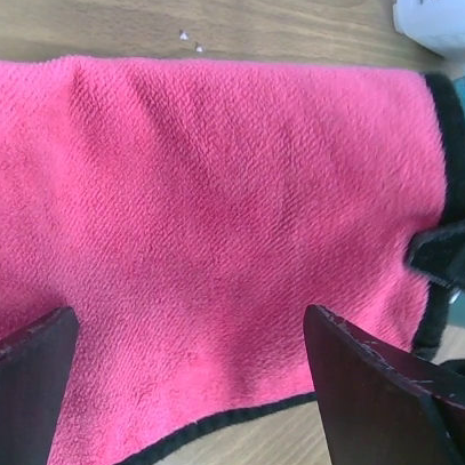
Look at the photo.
Sideways direction to move the gripper away from the white basket located at 458,22? Left
So if the white basket located at 458,22 were to go to where the pink towel located at 182,201 is, what's that move in the camera's left/right, up/down and forward/back? (in metres) Left by 0.210 meters, down by 0.166 meters, back by 0.187 meters
